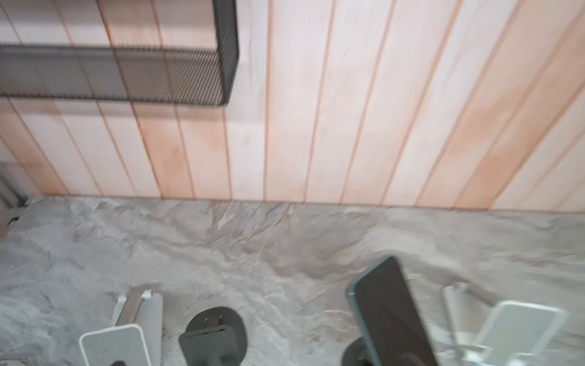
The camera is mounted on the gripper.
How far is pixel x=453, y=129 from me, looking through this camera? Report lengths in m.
roughly 0.467m
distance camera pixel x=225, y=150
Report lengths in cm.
roughly 47.1cm
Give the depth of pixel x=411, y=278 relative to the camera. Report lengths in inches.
roughly 17.1in
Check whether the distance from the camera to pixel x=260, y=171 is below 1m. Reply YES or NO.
YES
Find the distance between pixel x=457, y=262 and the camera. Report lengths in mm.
roughly 464mm
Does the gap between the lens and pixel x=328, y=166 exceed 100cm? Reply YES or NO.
NO
